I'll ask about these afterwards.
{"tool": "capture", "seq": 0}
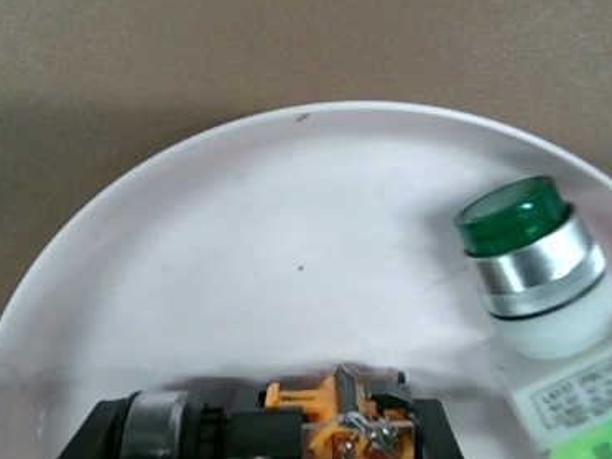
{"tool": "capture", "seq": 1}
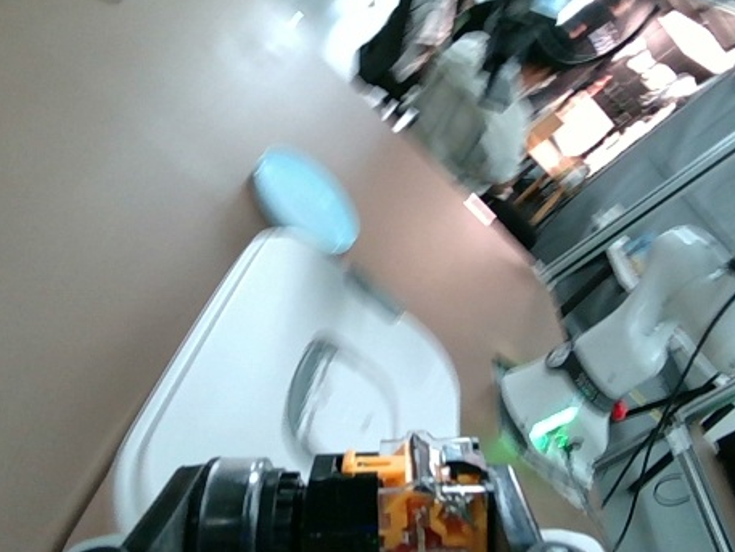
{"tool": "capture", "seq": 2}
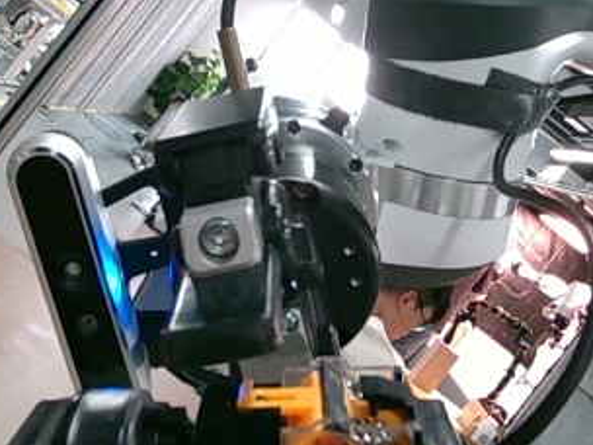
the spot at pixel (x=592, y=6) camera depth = 375 millimetres
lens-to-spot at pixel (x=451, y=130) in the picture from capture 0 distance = 137 millimetres
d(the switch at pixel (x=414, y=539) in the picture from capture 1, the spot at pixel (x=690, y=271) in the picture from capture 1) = 843 millimetres
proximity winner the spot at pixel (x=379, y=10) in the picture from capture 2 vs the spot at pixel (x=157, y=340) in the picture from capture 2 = the spot at pixel (x=157, y=340) in the picture from capture 2
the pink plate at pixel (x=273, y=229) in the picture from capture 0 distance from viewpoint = 156 millimetres
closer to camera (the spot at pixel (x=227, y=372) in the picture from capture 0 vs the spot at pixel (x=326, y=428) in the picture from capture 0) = the spot at pixel (x=326, y=428) in the picture from capture 0
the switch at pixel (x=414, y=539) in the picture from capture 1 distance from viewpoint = 133 millimetres
